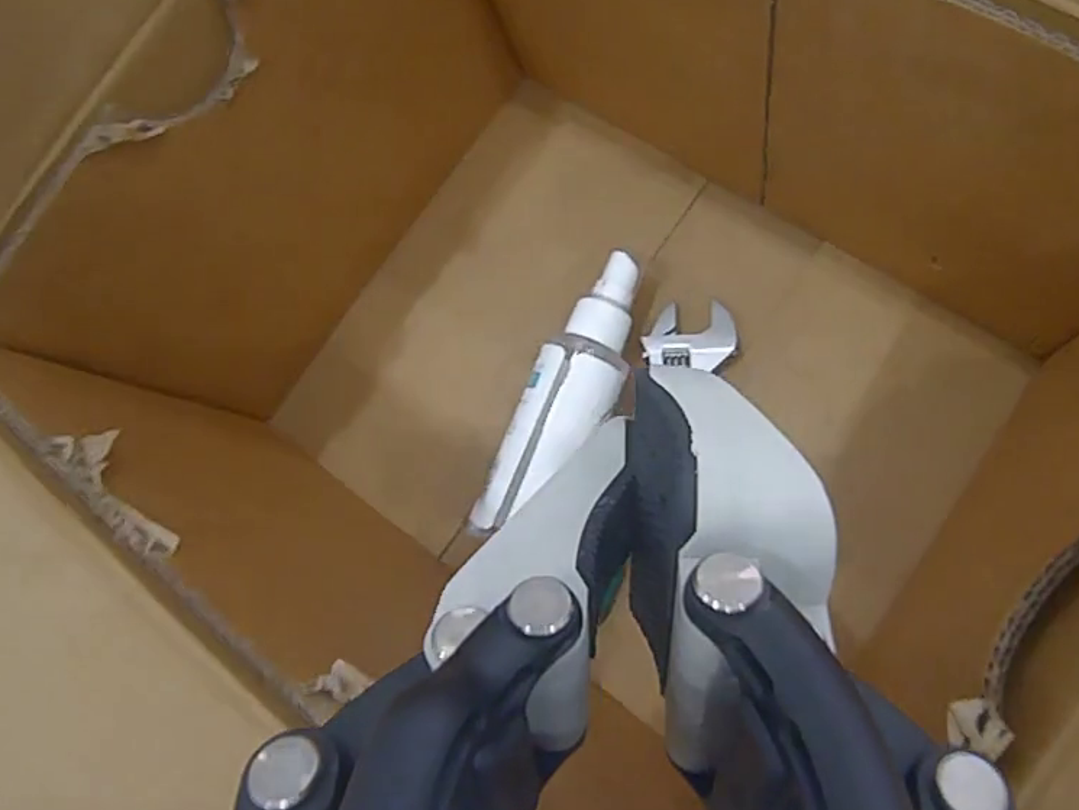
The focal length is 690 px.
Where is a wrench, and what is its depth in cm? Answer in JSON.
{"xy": [688, 338], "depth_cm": 31.0}
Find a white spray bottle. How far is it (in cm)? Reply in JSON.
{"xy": [558, 391], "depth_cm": 28.8}
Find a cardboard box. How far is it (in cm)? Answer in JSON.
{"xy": [1017, 116], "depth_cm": 18.0}
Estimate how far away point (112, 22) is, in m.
0.192
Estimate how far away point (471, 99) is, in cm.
32.3
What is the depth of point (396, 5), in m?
0.256
